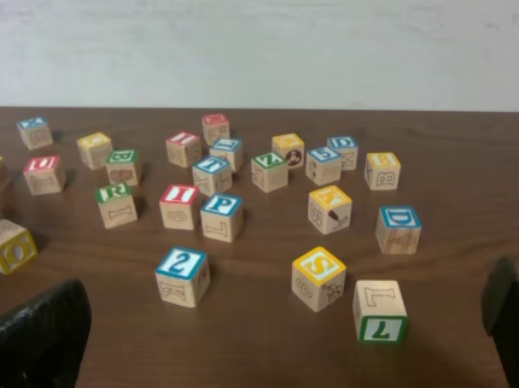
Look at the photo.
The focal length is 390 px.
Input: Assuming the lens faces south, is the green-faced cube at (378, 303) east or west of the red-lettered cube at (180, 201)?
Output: west
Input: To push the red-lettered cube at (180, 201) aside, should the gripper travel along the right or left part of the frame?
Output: left
